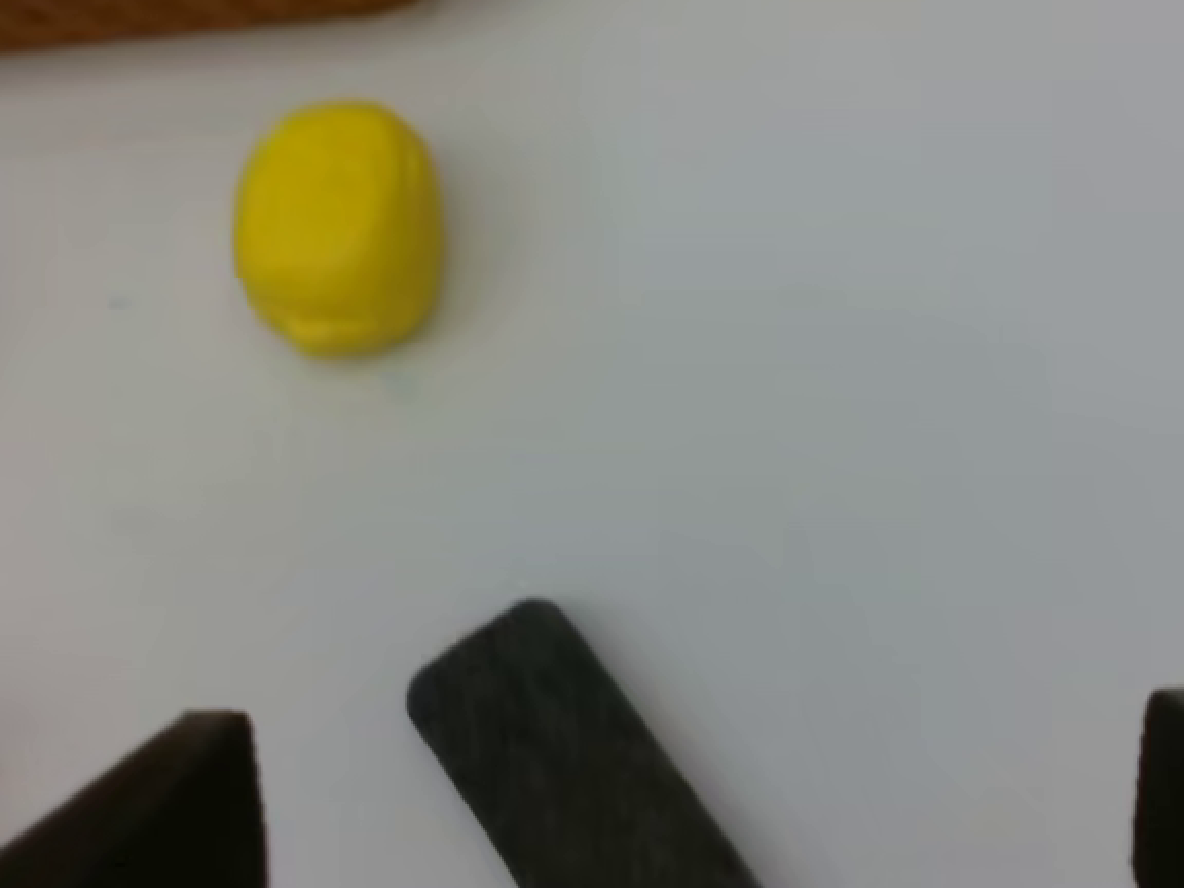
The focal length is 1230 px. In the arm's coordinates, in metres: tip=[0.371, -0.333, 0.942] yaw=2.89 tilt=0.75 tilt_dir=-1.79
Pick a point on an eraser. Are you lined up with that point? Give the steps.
Eraser: at (586, 778)
Going straight down, the gripper lands at: (700, 857)
Error right in the image ≈ -0.029 m
Error up in the image ≈ 0.019 m
Image right, in the arm's axes = (cos(yaw), sin(yaw)) = (cos(2.89), sin(2.89)) = (-0.969, 0.249)
Image up, in the arm's axes = (-sin(yaw), cos(yaw)) = (-0.249, -0.969)
Move = error right × image right + error up × image up = -0.029 × (-0.969, 0.249) + 0.019 × (-0.249, -0.969) = (0.023, -0.026) m
Goal = tip + move = (0.371, -0.333) + (0.023, -0.026) = (0.394, -0.359) m
Distance to move = √(0.023² + (-0.026)²) = 0.035 m
Lined up (within 0.02 m)? 0.035 ≥ 0.02, so no
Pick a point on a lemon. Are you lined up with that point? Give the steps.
Lemon: at (340, 223)
Going straight down, the gripper lands at: (700, 857)
Error right in the image ≈ -0.098 m
Error up in the image ≈ 0.170 m
Image right, in the arm's axes = (cos(yaw), sin(yaw)) = (cos(2.89), sin(2.89)) = (-0.969, 0.249)
Image up, in the arm's axes = (-sin(yaw), cos(yaw)) = (-0.249, -0.969)
Move = error right × image right + error up × image up = -0.098 × (-0.969, 0.249) + 0.170 × (-0.249, -0.969) = (0.053, -0.189) m
Goal = tip + move = (0.371, -0.333) + (0.053, -0.189) = (0.424, -0.522) m
Distance to move = √(0.053² + (-0.189)²) = 0.196 m
Lined up (within 0.02 m)? 0.196 ≥ 0.02, so no
